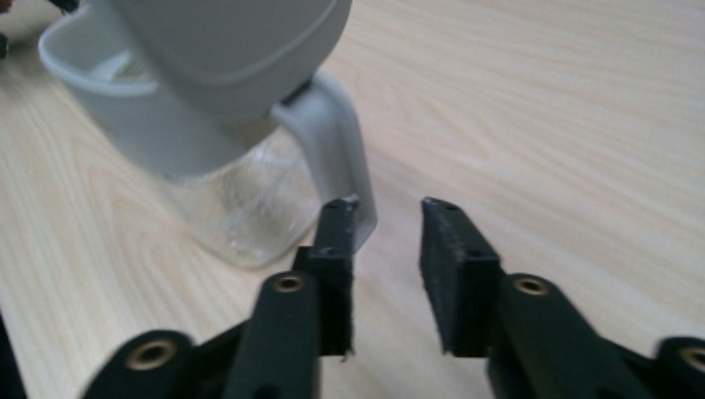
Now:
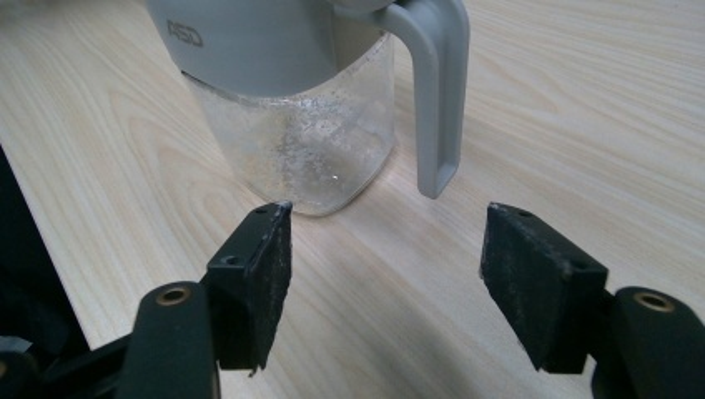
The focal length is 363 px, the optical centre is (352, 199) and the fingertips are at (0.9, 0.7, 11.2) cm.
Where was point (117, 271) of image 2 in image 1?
[64, 326]
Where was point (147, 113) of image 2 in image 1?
[106, 163]
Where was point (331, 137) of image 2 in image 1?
[268, 192]
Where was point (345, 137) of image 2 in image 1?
[281, 191]
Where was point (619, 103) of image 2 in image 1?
[545, 148]
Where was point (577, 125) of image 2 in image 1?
[504, 171]
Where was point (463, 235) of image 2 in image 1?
[389, 283]
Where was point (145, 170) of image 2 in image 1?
[99, 221]
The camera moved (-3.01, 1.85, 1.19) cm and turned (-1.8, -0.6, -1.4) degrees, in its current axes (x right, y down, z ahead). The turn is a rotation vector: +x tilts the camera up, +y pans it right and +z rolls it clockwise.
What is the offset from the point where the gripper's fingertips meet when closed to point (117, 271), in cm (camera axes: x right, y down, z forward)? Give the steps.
In image 1: (64, 326)
Lens distortion: small
Without the rotation = (64, 326) rotated by (1.8, 0.6, 1.4) degrees = (70, 305)
Parallax in x = 70 - 117 = -47 px
Pixels from centre = 70 - 352 = -282 px
Depth = (focal length · move right - pixels from centre · move ahead) / parallax = (363 · (-3.01) - (-282) · 1.19) / (-47) = (-1092.63 - (-335.58)) / (-47) = -757.05 / (-47) = 16.1 cm
Right of the camera = (x - centre x) · depth / focal length = (117 - 352) · 16.1 / 363 = -10.4 cm
Down from the camera = (y - centre y) · depth / focal length = (271 - 199) · 16.1 / 363 = 3.2 cm
Offset = (right, down, depth) - fingertips = (-10.4, 3.2, 16.1) - (0.9, 0.7, 11.2) = (-11.3, 2.5, 4.9) cm
Is that point where the fingertips would close? no
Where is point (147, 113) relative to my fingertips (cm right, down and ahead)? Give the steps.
In image 1: (106, 163)
Lens distortion: small
Without the rotation = (106, 163) rotated by (1.8, 0.6, 1.4) degrees = (112, 146)
Parallax in x = 112 - 147 = -35 px
Pixels from centre = 112 - 352 = -240 px
Depth = (focal length · move right - pixels from centre · move ahead) / parallax = (363 · (-3.01) - (-240) · 1.19) / (-35) = (-1092.63 - (-285.6)) / (-35) = -807.03 / (-35) = 23.1 cm
Right of the camera = (x - centre x) · depth / focal length = (147 - 352) · 23.1 / 363 = -13.0 cm
Down from the camera = (y - centre y) · depth / focal length = (113 - 199) · 23.1 / 363 = -5.5 cm
Offset = (right, down, depth) - fingertips = (-13.0, -5.5, 23.1) - (0.9, 0.7, 11.2) = (-13.9, -6.2, 11.9) cm
Is that point where the fingertips would close? no
